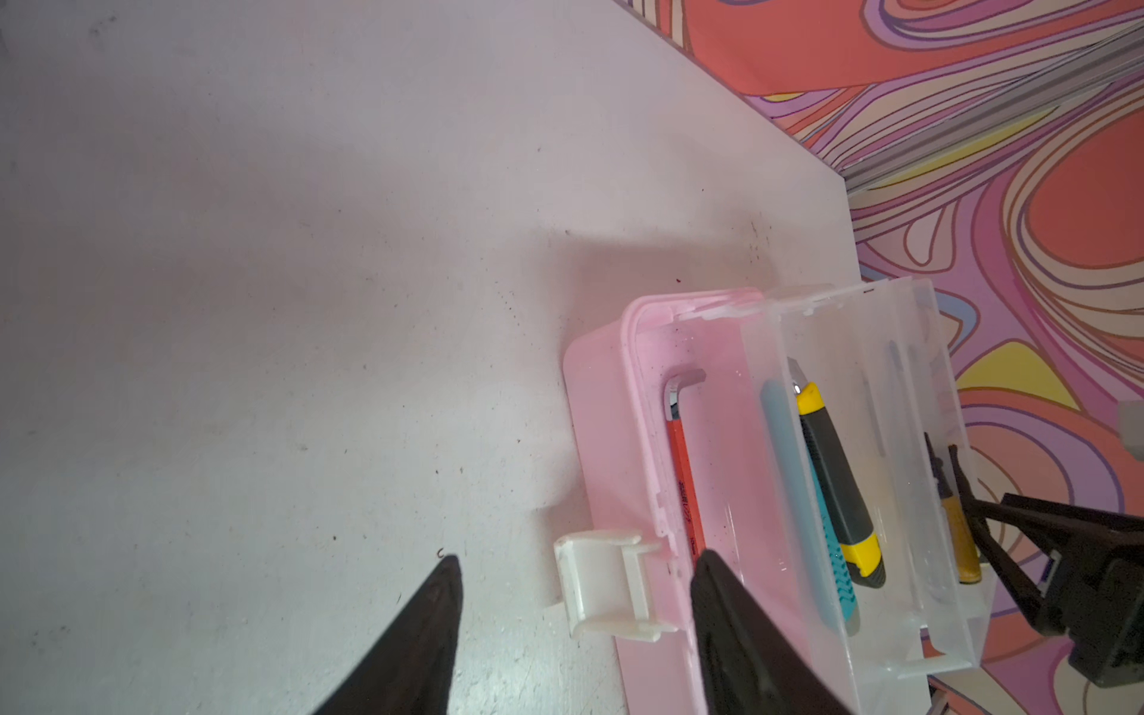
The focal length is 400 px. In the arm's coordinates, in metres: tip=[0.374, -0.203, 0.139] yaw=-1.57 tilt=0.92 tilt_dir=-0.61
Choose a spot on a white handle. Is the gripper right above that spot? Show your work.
White handle: pixel (603, 583)
Where the gripper would land: (412, 519)
Gap right in the image ≈ 0.092 m
Gap up in the image ≈ -0.035 m
Image right, in the arm's axes = (cos(yaw), sin(yaw)) = (cos(-1.57), sin(-1.57)) = (0.001, -1.000)
Image up, in the arm's axes = (-sin(yaw), cos(yaw)) = (1.000, 0.001)
Move = gap right × image right + gap up × image up = 0.092 × (0.001, -1.000) + (-0.035) × (1.000, 0.001) = (-0.035, -0.092) m
New position = tip + move = (0.374, -0.203) + (-0.035, -0.092) = (0.339, -0.295) m
Length of the move = √((-0.035)² + (-0.092)²) = 0.098 m
Lined up (within 0.02 m)? 0.098 ≥ 0.02, so no
